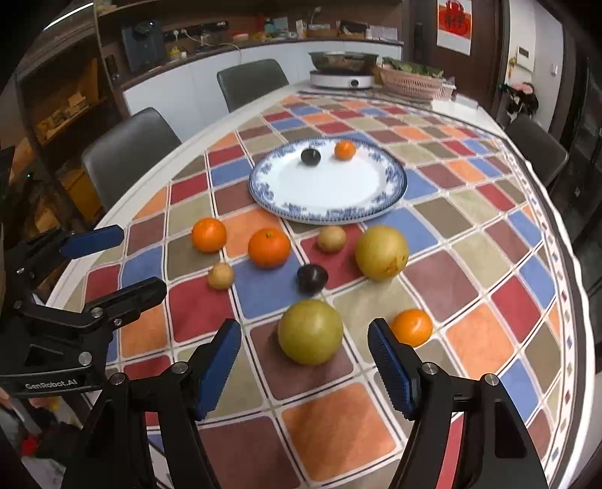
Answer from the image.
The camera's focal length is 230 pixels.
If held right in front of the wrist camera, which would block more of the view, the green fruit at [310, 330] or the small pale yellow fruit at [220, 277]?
the green fruit
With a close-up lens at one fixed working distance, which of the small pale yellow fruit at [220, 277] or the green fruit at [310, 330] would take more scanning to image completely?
the green fruit
